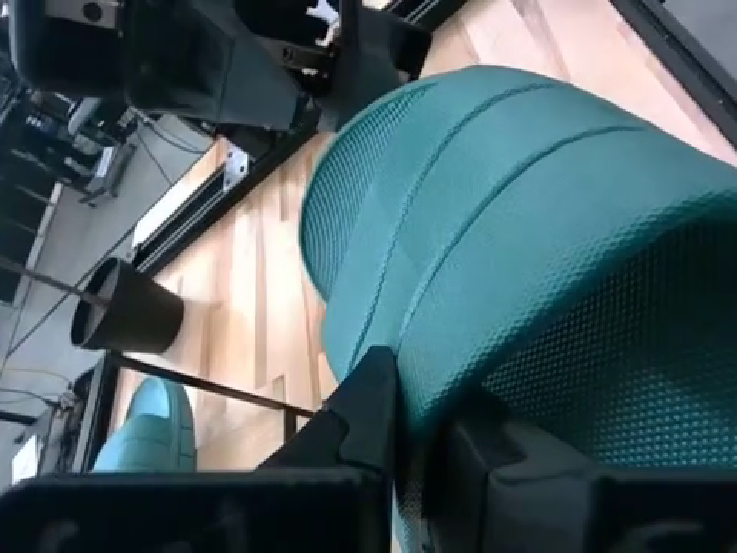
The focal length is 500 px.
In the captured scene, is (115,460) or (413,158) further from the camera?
(115,460)

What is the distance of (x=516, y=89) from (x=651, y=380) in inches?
3.03

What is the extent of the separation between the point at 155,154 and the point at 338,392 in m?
4.328

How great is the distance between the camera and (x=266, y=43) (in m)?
0.214

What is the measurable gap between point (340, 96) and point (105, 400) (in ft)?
2.063

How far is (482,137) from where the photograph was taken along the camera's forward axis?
0.103 metres

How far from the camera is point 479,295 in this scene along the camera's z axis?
83 millimetres

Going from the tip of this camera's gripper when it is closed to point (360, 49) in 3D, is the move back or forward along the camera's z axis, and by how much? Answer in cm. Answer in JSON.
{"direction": "forward", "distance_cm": 10.2}

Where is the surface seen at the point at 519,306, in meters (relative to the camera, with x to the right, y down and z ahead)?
(0.023, 0.005, 0.075)

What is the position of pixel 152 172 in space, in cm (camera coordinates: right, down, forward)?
(-168.0, -80.5, 381.8)

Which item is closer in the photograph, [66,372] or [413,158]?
[413,158]

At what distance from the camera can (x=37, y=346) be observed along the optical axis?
4055 millimetres

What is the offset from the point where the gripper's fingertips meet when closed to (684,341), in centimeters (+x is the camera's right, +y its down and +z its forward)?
(6.8, -0.5, 0.9)

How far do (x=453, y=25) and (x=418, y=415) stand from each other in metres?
0.485

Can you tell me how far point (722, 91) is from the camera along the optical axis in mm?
285

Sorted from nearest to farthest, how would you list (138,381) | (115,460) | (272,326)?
(115,460), (272,326), (138,381)

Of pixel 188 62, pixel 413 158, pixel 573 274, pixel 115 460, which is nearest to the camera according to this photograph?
pixel 573 274

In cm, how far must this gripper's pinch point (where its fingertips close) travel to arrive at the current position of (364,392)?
3.0

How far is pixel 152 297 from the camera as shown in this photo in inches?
23.81

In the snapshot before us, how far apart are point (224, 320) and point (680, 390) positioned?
0.500m

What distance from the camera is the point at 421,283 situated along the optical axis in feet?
0.318

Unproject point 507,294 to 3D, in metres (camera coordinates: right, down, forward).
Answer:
(0.022, 0.003, 0.078)

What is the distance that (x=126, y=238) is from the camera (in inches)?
142.91

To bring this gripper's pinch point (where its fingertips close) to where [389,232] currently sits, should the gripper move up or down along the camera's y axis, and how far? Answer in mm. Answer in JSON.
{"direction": "up", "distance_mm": 30}

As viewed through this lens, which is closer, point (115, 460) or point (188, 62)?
point (188, 62)

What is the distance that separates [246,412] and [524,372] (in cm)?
37.7

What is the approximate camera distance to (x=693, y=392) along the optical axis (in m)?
0.118
